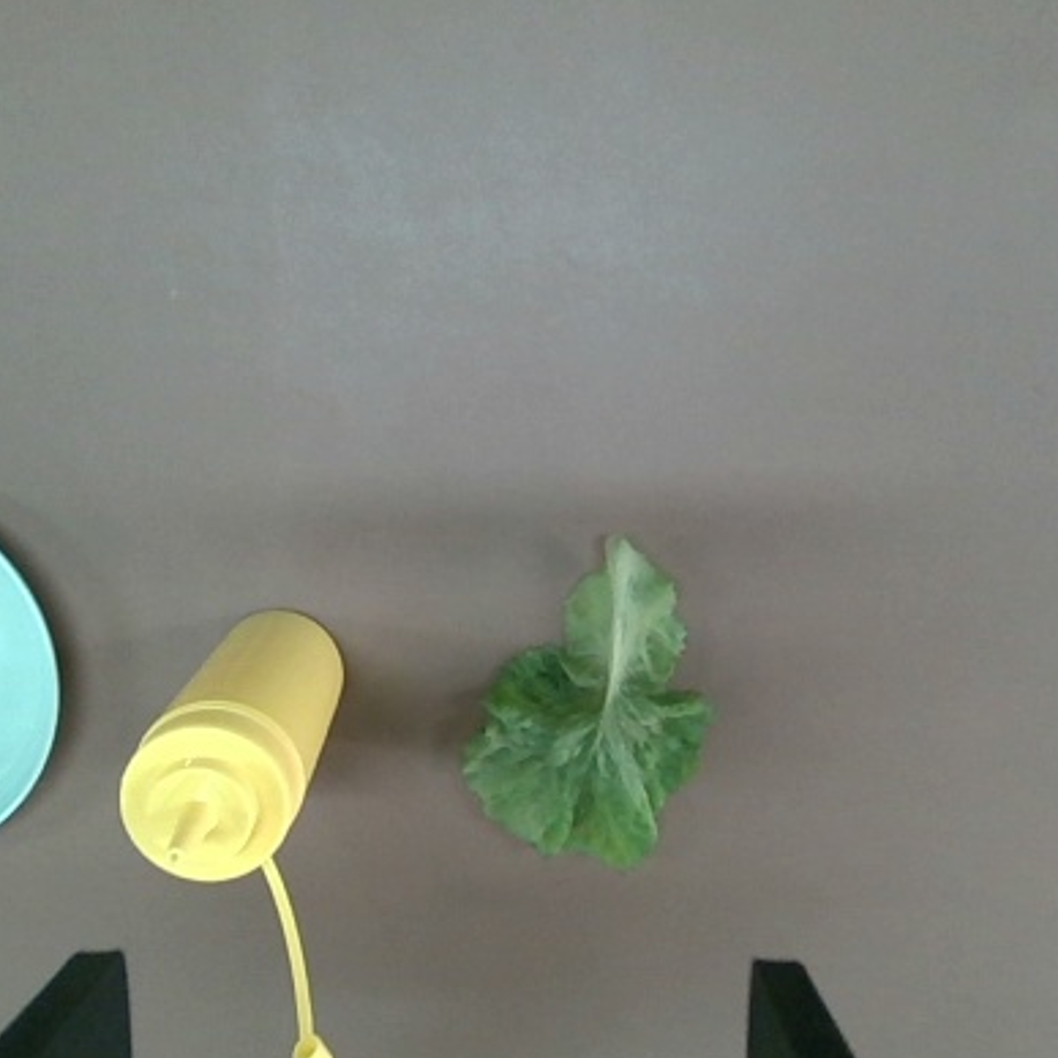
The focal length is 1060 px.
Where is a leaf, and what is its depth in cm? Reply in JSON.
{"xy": [576, 759], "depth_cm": 53.6}
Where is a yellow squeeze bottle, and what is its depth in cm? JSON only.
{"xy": [214, 786], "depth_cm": 37.3}
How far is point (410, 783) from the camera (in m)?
0.556
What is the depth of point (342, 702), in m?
0.546
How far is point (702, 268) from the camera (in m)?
0.495
